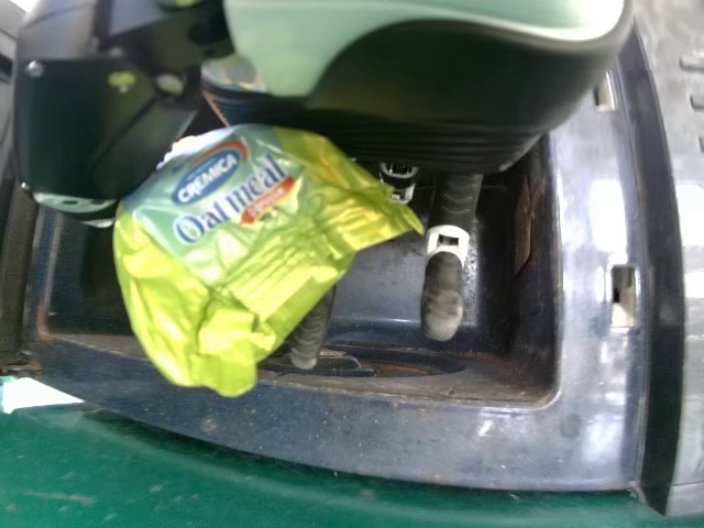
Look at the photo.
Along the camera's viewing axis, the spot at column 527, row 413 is 0.137 m out.
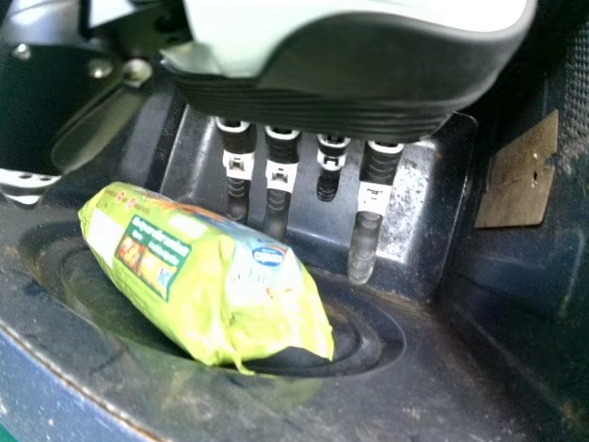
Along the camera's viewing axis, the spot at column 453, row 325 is 0.239 m out.
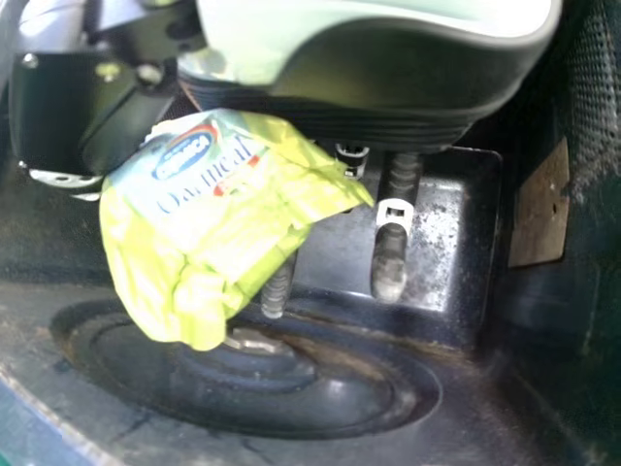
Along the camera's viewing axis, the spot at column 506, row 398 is 0.181 m out.
